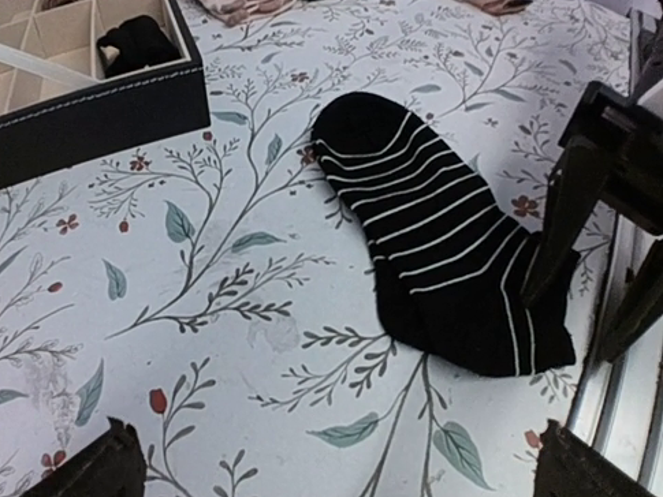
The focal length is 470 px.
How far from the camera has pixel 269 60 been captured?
1.118 ft

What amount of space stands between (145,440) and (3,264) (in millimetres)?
132

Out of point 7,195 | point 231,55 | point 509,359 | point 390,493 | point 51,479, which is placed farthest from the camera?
point 231,55

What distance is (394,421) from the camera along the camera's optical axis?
179 mm

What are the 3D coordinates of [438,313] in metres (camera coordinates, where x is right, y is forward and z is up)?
(0.048, 0.204, -0.029)

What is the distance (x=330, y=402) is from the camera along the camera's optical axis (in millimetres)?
183

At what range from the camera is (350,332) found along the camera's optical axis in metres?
0.203

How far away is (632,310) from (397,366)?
11.1 centimetres

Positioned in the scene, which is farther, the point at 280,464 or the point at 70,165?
the point at 70,165

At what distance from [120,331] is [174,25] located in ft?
0.690

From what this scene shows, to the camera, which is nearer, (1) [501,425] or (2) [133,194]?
(1) [501,425]

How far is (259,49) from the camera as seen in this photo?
353 mm

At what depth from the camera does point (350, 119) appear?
28.3 cm

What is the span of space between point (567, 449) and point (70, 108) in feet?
0.901

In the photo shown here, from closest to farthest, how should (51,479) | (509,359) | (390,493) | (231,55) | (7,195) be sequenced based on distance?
(51,479)
(390,493)
(509,359)
(7,195)
(231,55)

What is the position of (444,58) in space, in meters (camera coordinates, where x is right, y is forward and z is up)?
(0.095, 0.360, 0.159)

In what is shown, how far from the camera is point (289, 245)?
231mm

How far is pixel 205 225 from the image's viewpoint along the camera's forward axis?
0.236 m

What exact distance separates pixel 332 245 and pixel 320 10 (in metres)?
0.287

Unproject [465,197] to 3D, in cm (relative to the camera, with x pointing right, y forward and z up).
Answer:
(7.3, 24.5, 2.7)

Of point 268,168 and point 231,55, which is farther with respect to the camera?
point 231,55

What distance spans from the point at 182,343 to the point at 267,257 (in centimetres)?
5.9

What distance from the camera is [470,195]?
0.807ft
